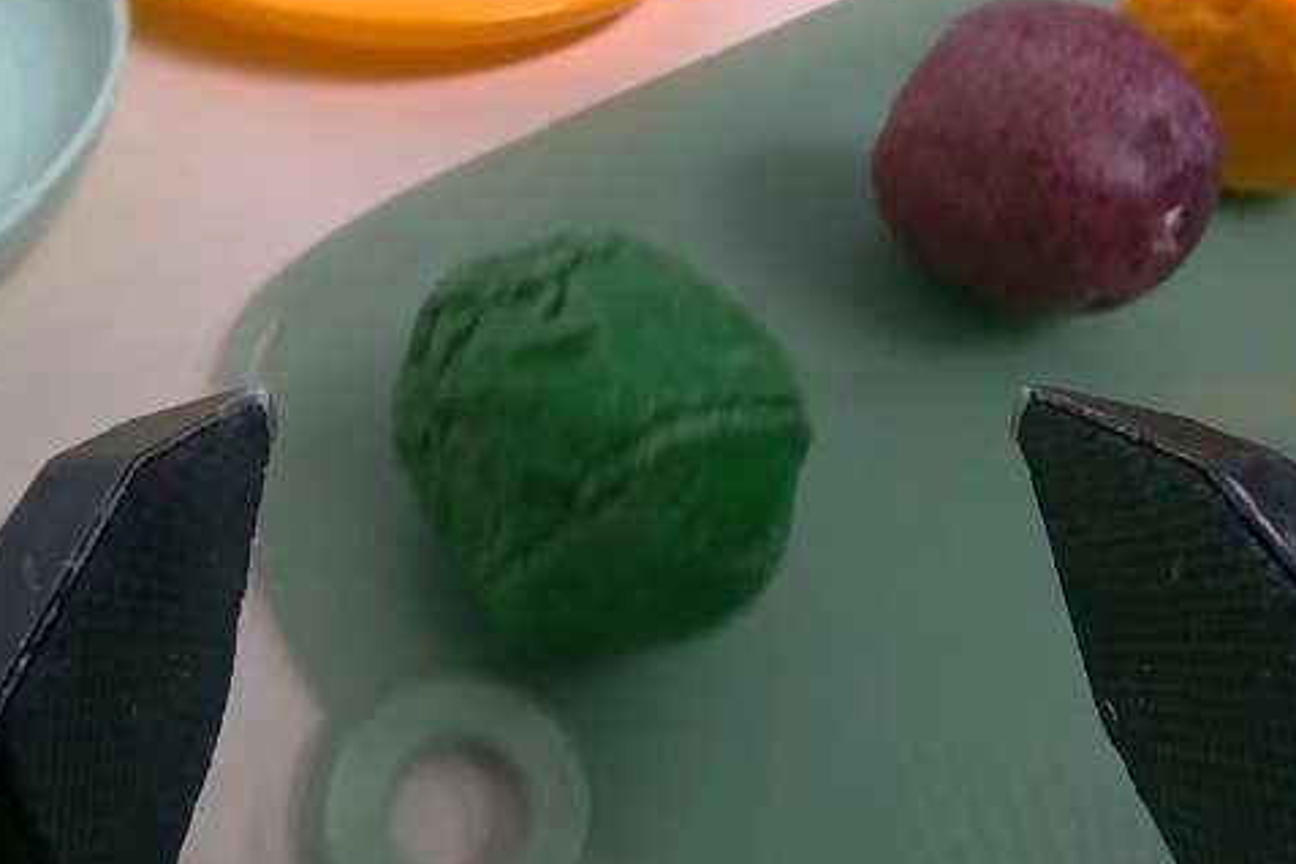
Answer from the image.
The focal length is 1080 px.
Taking the camera as the origin, where is the green ball? Express it as x, y, z in centimeters along x right, y up, z backward.
=> [0.6, -1.1, -12.9]
